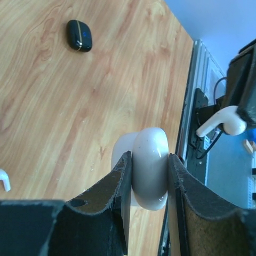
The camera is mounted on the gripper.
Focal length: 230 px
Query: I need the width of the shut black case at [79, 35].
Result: 1.6 inches wide.
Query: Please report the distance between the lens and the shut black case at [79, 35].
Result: Close to 15.3 inches.
